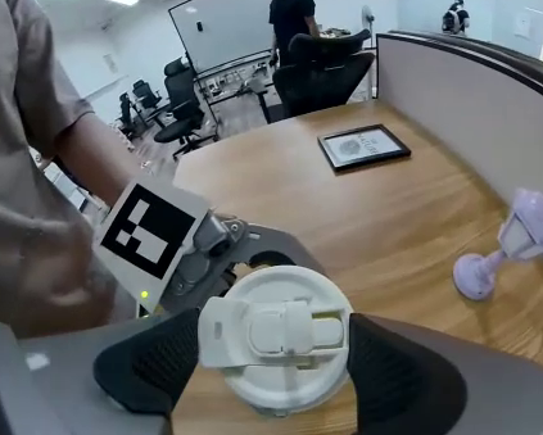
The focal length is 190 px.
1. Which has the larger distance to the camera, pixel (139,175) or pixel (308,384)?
Pixel (139,175)
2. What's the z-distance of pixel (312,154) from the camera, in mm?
502 mm
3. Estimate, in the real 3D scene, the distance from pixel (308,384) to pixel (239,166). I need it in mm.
540 mm
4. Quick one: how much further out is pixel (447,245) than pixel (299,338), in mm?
180 mm
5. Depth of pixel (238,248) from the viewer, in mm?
168 mm
